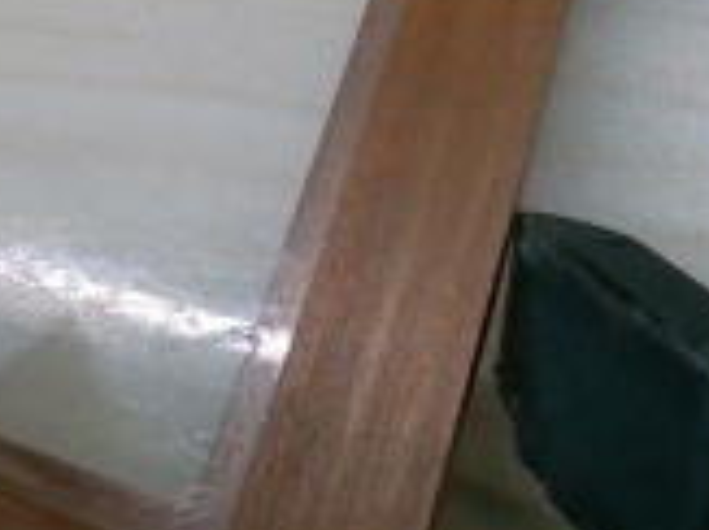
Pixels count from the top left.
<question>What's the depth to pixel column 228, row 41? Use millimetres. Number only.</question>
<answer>155</answer>
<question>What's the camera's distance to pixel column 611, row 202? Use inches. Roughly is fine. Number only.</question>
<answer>5</answer>
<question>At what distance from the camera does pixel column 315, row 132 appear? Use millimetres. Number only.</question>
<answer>149</answer>
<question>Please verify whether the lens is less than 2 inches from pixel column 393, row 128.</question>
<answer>no</answer>
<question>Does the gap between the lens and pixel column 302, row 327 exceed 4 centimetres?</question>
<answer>yes</answer>
